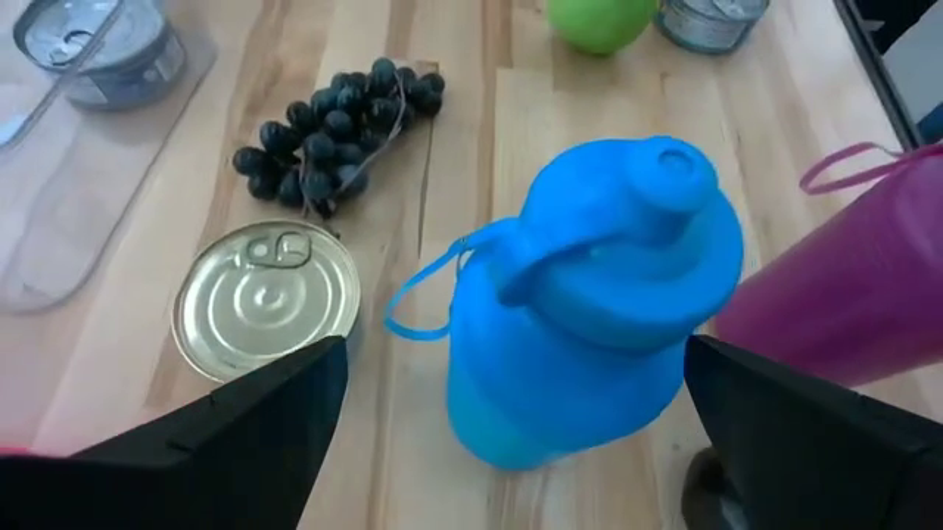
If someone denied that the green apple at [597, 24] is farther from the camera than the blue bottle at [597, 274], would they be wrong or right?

wrong

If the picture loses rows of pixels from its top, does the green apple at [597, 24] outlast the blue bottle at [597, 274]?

no

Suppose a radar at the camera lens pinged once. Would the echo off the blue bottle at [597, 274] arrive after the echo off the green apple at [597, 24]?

no

